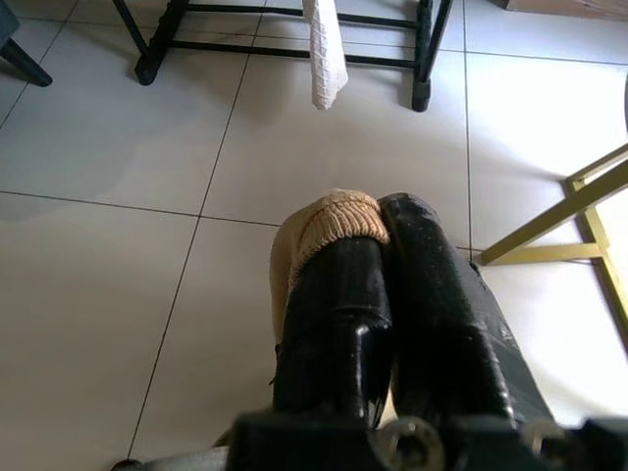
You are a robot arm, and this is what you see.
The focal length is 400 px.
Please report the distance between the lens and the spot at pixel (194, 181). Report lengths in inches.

33.0

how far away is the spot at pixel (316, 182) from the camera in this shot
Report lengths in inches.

32.6

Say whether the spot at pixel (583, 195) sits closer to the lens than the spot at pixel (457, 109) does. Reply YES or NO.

YES

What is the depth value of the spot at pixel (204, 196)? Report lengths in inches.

32.4

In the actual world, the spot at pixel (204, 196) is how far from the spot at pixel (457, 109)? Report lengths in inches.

23.8

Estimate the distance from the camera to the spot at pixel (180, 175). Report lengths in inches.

33.3

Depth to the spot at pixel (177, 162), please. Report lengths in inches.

33.9

